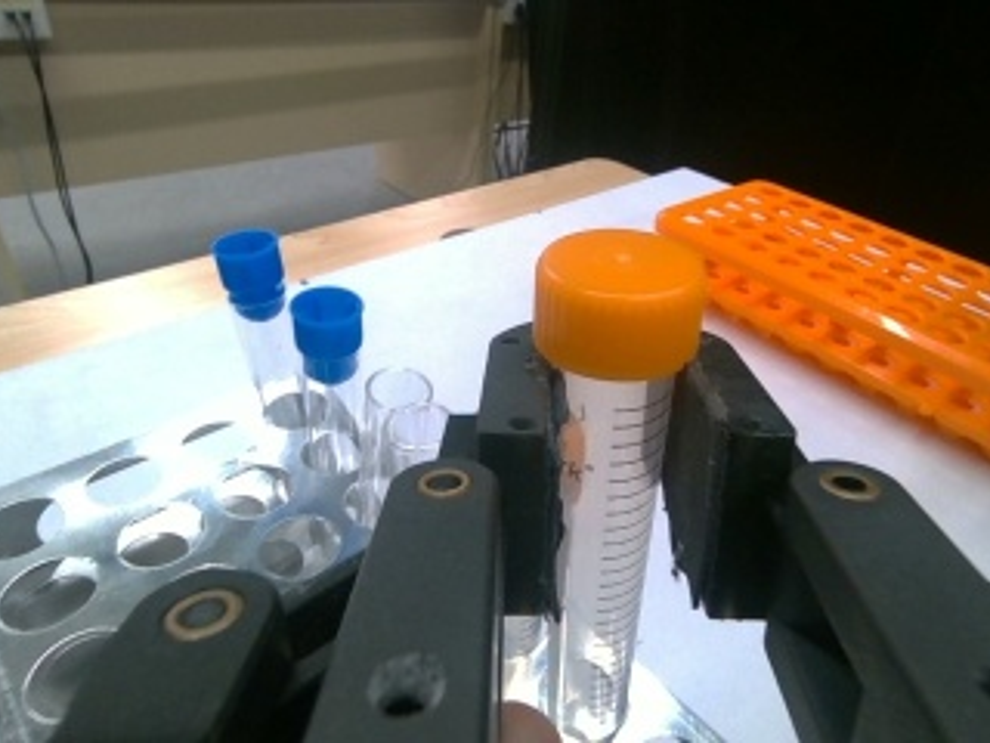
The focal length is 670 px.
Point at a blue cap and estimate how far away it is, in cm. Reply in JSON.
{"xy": [323, 308], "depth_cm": 15.3}
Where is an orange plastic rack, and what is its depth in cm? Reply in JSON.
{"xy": [951, 335], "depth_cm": 33.1}
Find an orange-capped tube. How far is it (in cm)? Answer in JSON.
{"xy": [620, 277], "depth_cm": 9.2}
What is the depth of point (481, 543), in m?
0.065
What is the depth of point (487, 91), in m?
1.753
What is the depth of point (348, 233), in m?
0.504
